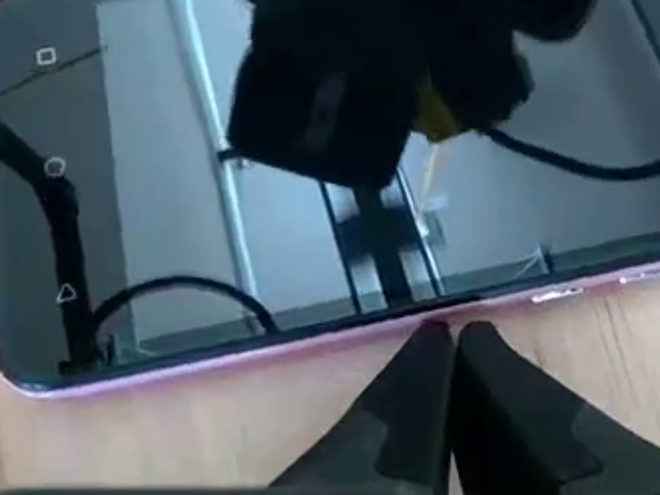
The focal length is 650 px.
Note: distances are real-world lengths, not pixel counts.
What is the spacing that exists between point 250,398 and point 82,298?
3.5cm

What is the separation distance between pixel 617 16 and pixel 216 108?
3.33 inches

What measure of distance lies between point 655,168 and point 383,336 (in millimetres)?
62

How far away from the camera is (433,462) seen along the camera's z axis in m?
0.06

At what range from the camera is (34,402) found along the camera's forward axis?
12.0 centimetres

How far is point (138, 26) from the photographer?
0.13 m

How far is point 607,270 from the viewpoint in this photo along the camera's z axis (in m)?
0.12

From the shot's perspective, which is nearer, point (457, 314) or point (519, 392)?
point (519, 392)

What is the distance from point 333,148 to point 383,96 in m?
0.01

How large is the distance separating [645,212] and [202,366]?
0.285 ft

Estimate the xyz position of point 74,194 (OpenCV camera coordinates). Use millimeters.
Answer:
(-47, -10, 124)

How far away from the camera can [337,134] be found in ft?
0.41

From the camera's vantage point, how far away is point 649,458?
0.06m

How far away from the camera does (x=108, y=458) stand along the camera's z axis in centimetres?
11.7

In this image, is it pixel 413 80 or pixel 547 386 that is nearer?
pixel 547 386

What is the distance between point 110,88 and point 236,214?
36mm

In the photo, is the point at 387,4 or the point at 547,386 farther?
the point at 387,4

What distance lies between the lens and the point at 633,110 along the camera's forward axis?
124 mm

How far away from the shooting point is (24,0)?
135mm

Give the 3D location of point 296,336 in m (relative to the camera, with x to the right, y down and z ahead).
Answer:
(-0.006, 0.016, 0.116)

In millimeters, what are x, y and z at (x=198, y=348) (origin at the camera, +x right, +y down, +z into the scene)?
(-23, 18, 116)
